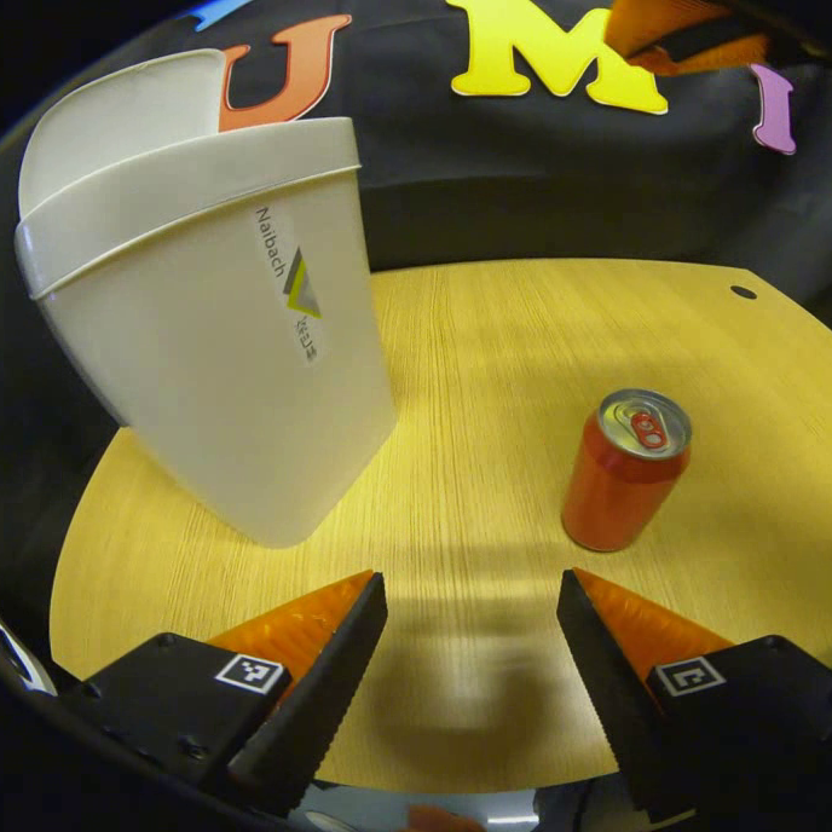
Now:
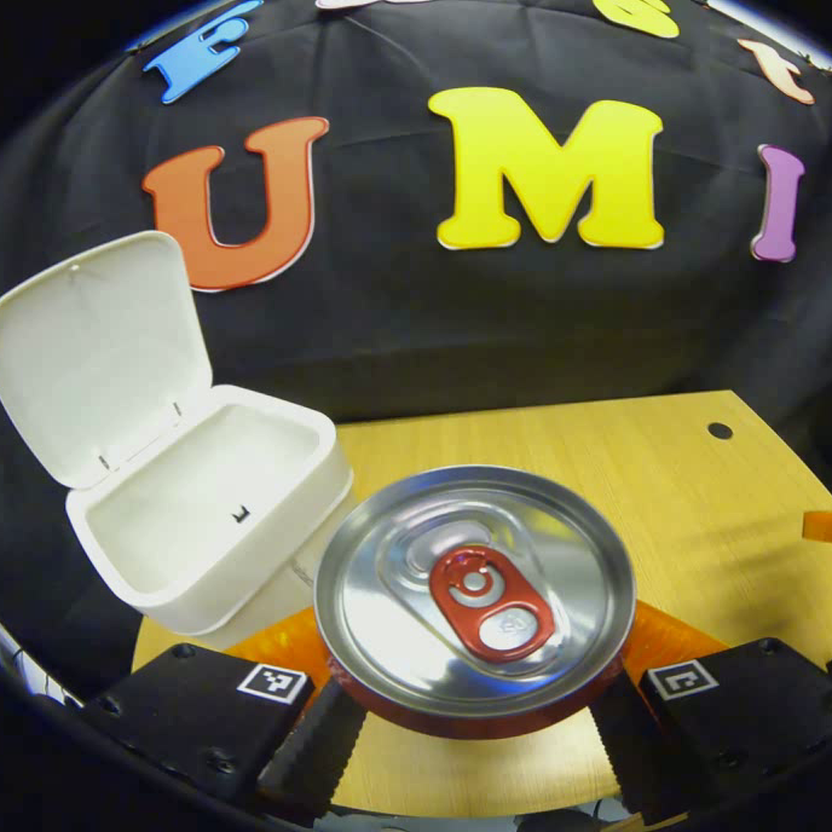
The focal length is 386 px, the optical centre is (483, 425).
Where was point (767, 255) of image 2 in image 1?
[769, 144]
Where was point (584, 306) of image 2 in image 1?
[596, 155]
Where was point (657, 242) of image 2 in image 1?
[662, 110]
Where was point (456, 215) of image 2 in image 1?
[470, 71]
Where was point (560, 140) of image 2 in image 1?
[565, 29]
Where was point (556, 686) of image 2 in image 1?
on the gripper
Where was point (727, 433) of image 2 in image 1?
[750, 300]
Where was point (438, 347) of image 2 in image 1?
[448, 185]
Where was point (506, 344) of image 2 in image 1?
[518, 184]
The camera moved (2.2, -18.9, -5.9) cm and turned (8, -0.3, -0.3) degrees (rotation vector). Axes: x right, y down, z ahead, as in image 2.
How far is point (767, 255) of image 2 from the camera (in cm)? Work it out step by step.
Same point in image 1: (769, 144)
Lens distortion: too large to triangulate
Depth by eye ~ 49.7 cm
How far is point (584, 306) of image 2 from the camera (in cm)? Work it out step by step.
Same point in image 1: (596, 155)
Lens distortion: too large to triangulate
Depth by eye ~ 54.5 cm
